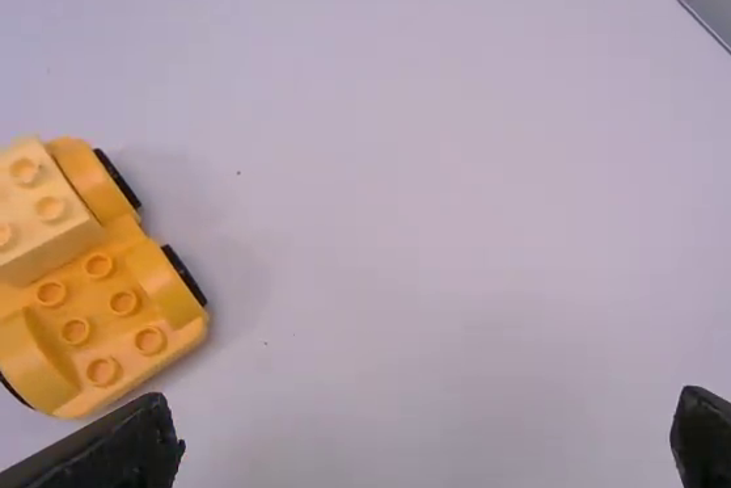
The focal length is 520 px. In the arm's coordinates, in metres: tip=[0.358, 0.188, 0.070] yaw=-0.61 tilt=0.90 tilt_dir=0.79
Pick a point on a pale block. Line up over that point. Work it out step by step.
Pale block: at (38, 211)
Spot straight below the gripper: (366, 444)
Offset right in the image: about -0.109 m
Offset up in the image: about 0.065 m
Image right, in the arm's axes = (cos(yaw), sin(yaw)) = (cos(-0.61), sin(-0.61)) = (0.820, -0.573)
Image up, in the arm's axes = (-sin(yaw), cos(yaw)) = (0.573, 0.820)
Move = offset right * image right + offset up * image up = -0.109 * (0.820, -0.573) + 0.065 * (0.573, 0.820) = (-0.052, 0.116) m
New position = tip + move = (0.358, 0.188) + (-0.052, 0.116) = (0.306, 0.304) m
Length of the move = sqrt((-0.052)^2 + 0.116^2) = 0.127 m
Already lined up (within 0.02 m)? 0.127 >= 0.02, so no
